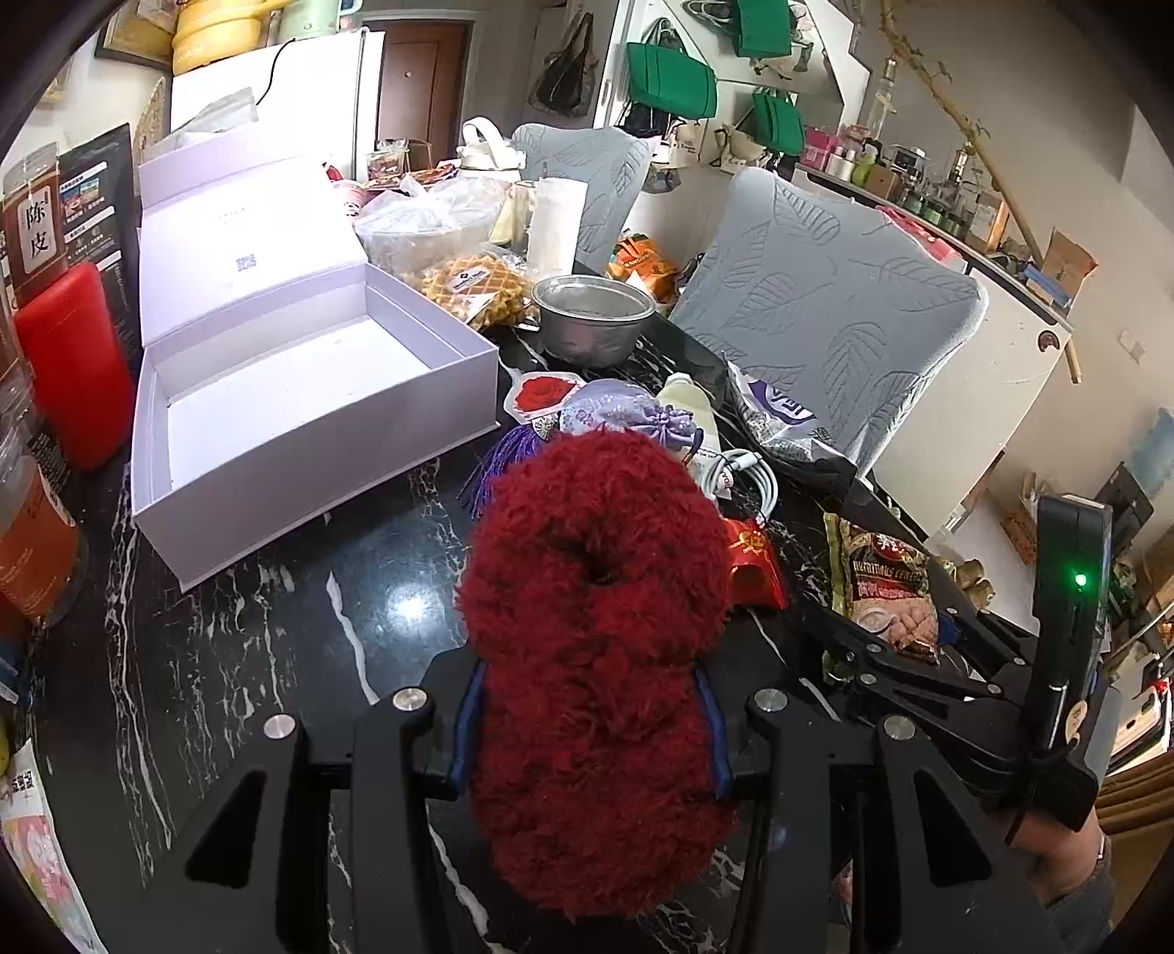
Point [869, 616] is 1.4 inches above the work surface.
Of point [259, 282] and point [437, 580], point [437, 580] is lower.
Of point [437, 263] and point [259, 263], point [259, 263] is higher.
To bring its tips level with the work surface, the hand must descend 2.6 inches.
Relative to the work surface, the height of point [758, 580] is 0.9 inches.
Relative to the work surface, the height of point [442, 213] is 3.8 inches.
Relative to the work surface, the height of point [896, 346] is 2.1 inches.
